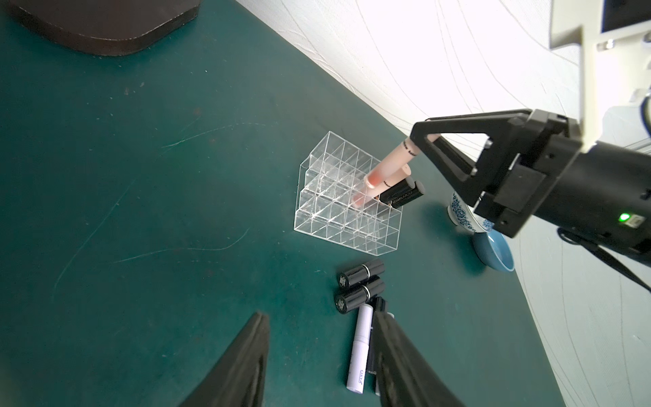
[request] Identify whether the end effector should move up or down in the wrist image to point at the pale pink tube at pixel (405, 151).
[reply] Up, in the camera frame.
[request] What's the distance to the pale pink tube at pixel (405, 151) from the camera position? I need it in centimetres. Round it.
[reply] Roughly 22 cm.
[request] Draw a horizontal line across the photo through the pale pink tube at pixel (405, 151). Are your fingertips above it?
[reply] No.
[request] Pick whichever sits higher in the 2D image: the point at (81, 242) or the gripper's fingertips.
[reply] The point at (81, 242) is higher in the 2D image.
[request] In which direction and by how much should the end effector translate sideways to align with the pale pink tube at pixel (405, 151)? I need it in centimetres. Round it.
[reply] 8 cm right to line up with the pale pink tube at pixel (405, 151).
